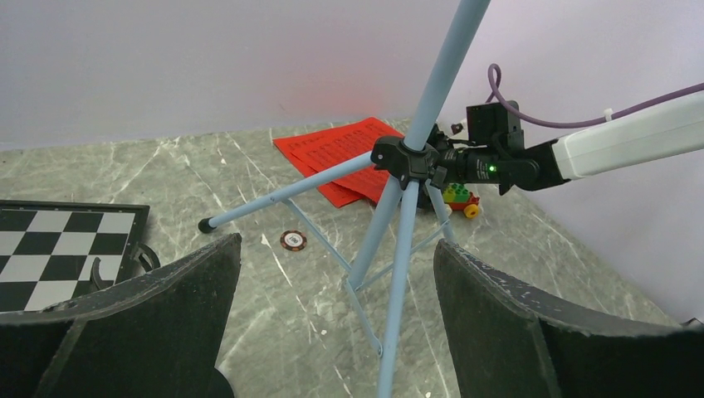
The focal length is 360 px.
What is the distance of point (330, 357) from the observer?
0.42 metres

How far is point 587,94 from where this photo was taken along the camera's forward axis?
707 millimetres

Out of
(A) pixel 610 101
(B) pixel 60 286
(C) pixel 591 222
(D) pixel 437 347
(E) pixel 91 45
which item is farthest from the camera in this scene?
(C) pixel 591 222

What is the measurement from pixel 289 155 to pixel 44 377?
65.2 cm

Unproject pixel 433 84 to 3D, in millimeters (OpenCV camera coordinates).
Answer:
(65, -92, 281)

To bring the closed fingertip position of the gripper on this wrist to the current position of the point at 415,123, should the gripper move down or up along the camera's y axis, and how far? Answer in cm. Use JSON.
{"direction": "up", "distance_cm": 8.4}

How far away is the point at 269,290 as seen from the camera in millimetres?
466

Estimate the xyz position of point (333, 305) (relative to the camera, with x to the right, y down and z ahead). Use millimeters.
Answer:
(-23, 138, 476)

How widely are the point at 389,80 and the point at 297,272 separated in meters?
0.55

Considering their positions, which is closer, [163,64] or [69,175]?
[69,175]

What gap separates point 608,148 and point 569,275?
13.14 inches

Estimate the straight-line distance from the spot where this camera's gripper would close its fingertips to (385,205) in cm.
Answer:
20.3

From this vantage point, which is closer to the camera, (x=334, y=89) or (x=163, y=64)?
(x=163, y=64)

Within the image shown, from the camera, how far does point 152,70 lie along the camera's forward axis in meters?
0.57

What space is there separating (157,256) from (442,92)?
0.40 m

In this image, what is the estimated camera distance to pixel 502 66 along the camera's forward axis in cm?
84.2

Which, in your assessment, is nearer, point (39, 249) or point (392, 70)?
point (39, 249)

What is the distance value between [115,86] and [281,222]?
1.105 feet

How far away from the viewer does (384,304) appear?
0.50 meters

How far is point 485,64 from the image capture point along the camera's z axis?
34.58 inches

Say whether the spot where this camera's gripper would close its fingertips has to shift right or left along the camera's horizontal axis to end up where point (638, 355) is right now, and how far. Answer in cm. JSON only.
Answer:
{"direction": "right", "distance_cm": 4.4}

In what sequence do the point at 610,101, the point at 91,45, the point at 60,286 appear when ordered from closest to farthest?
1. the point at 60,286
2. the point at 91,45
3. the point at 610,101

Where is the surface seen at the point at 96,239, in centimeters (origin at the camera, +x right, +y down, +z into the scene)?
(-31.0, 4.6, 43.2)

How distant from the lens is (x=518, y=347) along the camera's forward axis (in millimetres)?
74

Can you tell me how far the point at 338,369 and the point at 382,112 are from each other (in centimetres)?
65.7

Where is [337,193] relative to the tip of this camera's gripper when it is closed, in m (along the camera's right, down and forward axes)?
(-0.018, -0.031, 0.497)

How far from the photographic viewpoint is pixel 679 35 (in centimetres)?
58.2
